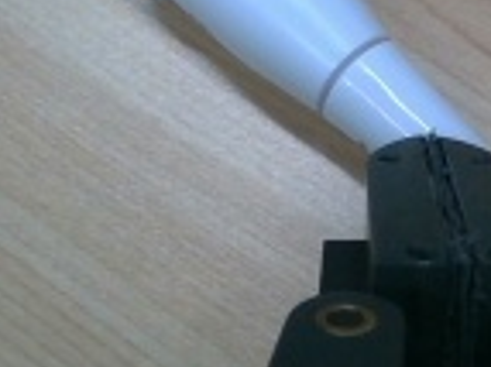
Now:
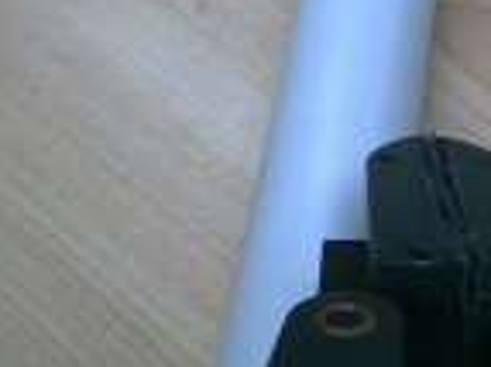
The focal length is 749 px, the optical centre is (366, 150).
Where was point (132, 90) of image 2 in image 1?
out of view
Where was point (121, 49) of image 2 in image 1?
out of view
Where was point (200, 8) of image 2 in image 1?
out of view
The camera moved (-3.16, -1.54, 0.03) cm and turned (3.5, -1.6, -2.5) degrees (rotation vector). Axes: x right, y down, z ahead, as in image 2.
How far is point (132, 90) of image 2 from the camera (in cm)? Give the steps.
In image 1: out of view, so can't triangulate
Depth by eye: about 14.8 cm
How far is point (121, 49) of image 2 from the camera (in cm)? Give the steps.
In image 1: out of view, so can't triangulate
Depth by eye: about 15.2 cm
